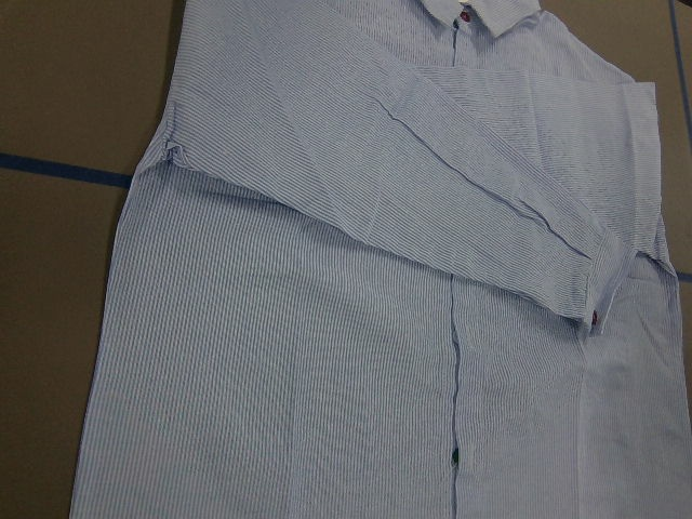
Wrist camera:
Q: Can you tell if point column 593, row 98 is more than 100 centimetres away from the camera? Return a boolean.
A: false
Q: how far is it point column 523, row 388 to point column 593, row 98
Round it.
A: Approximately 34 centimetres.
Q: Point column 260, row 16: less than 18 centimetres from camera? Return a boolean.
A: false
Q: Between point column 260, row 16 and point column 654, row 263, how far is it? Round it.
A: Estimated: 47 centimetres.
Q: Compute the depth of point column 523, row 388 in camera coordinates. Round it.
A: 43 centimetres, roughly.
